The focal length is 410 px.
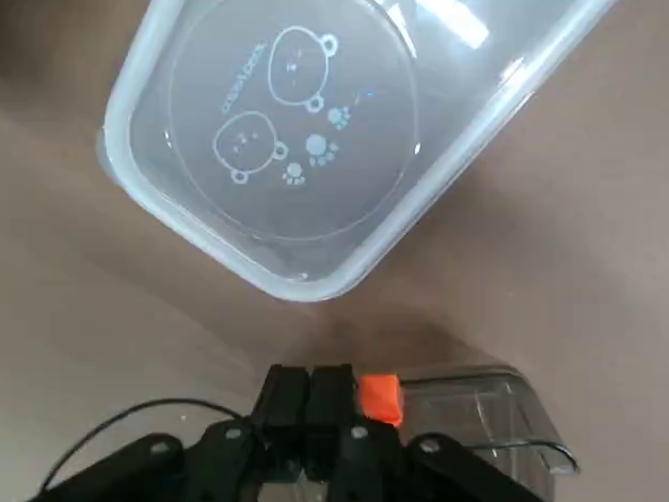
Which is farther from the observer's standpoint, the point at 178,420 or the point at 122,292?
the point at 178,420

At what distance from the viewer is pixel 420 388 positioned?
0.590 feet

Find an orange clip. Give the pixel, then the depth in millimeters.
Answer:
(379, 396), 156 millimeters

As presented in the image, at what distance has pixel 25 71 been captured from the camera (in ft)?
0.50

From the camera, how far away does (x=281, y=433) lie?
0.363ft

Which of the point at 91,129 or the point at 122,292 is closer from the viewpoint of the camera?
the point at 91,129

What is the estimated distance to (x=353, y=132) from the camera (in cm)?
14.7

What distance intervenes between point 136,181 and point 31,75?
51 mm

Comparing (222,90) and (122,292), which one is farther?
(122,292)

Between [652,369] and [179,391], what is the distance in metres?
0.21

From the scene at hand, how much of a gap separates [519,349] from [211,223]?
139mm

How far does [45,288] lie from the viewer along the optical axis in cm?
18.9

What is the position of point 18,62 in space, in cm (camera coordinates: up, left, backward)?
(6.8, 11.5, -15.0)

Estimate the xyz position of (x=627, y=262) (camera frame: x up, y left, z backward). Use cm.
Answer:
(-0.4, -11.1, -15.4)

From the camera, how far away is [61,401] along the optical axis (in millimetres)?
217

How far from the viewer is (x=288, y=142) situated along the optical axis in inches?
5.93

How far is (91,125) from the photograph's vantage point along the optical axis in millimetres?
157

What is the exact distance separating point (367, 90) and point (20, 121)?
0.13 meters
